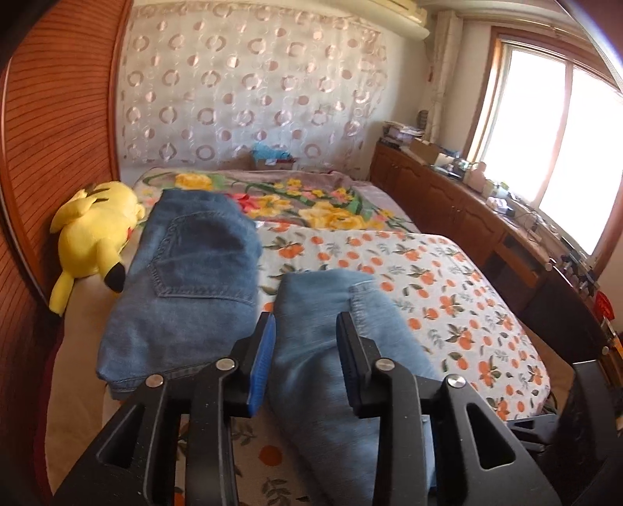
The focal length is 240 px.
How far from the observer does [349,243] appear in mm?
398

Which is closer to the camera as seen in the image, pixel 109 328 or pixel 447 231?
pixel 109 328

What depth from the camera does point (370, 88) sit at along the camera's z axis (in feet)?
5.191

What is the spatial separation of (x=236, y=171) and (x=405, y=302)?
1.165 meters

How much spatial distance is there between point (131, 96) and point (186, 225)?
1794mm

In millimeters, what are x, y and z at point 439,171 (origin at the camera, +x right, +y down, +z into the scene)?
(970, -647, 1450)

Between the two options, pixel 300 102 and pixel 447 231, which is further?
pixel 300 102

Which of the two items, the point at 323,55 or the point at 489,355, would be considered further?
the point at 323,55

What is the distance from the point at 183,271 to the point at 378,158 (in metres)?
2.159

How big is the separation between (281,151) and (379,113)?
36.94 inches

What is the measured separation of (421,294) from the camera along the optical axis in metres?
0.331

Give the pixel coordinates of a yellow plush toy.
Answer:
(91, 241)

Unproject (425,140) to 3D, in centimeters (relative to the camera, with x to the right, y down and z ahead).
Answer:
(100.2, -101.1, 164.5)

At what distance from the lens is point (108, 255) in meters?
0.375

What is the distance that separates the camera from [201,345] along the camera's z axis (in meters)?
0.160

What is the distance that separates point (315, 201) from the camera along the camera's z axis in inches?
43.06

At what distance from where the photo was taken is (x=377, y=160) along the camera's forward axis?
199.6 cm

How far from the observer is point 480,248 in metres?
1.162
